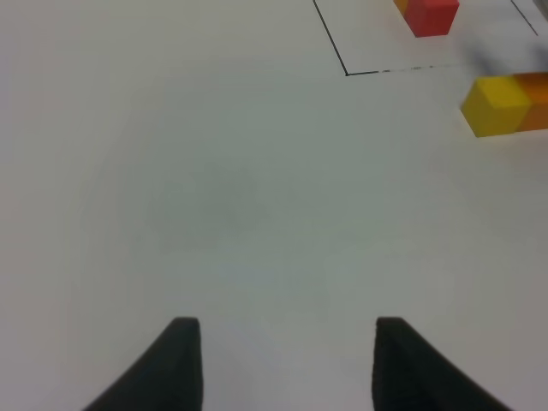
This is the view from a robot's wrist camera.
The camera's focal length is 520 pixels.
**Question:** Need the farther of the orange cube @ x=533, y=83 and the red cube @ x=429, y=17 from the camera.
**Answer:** That's the red cube.

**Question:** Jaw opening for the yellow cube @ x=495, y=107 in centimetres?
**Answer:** Something like 6 centimeters.

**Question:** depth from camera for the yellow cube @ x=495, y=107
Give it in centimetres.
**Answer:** The yellow cube @ x=495, y=107 sits about 47 centimeters away.

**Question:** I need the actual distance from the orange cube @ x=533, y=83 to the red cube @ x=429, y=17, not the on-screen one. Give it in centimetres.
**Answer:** About 15 centimeters.

